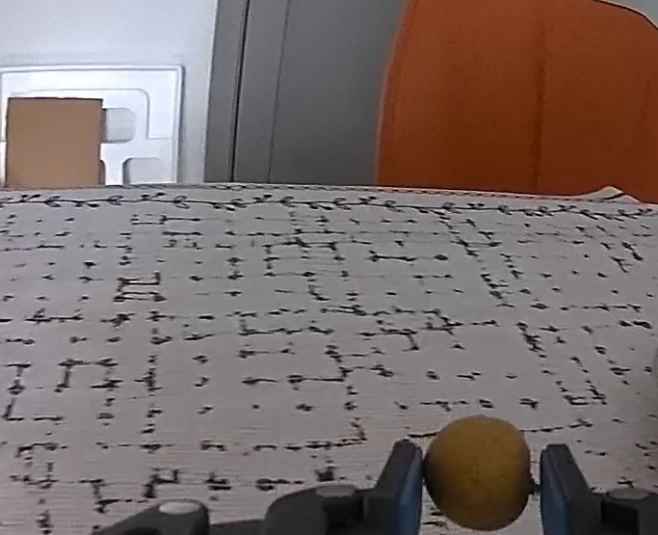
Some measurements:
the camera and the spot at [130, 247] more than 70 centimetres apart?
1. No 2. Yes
1.
